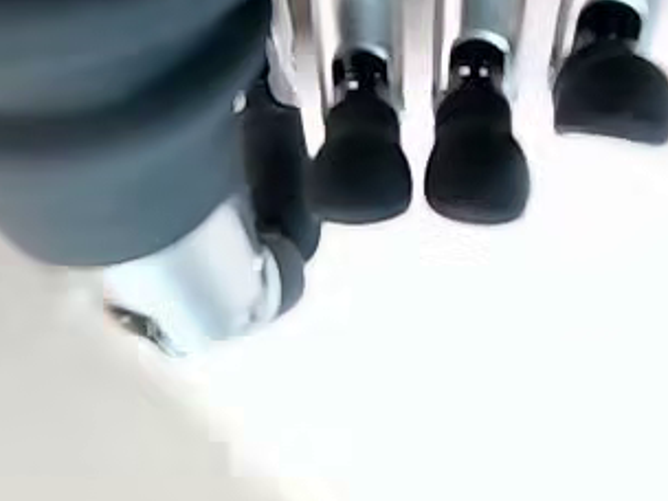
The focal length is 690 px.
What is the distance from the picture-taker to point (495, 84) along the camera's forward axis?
13.0cm

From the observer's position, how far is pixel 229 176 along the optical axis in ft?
0.350

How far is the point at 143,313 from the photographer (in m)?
0.127

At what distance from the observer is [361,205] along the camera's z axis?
0.404ft

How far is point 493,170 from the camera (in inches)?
4.62

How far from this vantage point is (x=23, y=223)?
3.69 inches

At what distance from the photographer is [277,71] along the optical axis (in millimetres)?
189

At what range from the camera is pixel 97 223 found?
0.096 metres
